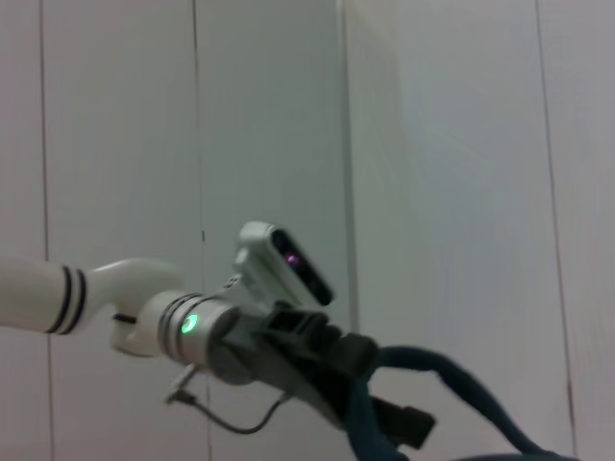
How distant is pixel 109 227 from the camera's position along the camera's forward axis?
4.946 feet

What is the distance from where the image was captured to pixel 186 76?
1500mm

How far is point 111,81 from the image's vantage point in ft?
4.941

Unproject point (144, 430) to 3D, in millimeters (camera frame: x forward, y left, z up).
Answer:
(1498, 434, -507)

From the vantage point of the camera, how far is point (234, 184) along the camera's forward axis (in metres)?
1.490

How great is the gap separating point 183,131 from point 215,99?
0.117 m

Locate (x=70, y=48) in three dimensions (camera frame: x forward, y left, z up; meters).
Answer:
(1.504, 0.624, 0.472)

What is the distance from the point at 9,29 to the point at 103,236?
1.920 feet

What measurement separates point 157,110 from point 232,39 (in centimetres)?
26.5

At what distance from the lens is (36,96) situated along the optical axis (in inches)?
59.38

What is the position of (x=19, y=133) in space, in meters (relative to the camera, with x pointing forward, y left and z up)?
(1.507, 0.756, 0.256)

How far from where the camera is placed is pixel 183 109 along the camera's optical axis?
150.2 cm

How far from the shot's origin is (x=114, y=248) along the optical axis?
150.6 cm

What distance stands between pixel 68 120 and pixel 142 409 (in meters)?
0.766

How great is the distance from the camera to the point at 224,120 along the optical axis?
1493mm

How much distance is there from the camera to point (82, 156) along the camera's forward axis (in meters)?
1.510

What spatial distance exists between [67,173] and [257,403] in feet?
2.497

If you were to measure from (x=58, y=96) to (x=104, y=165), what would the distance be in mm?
212
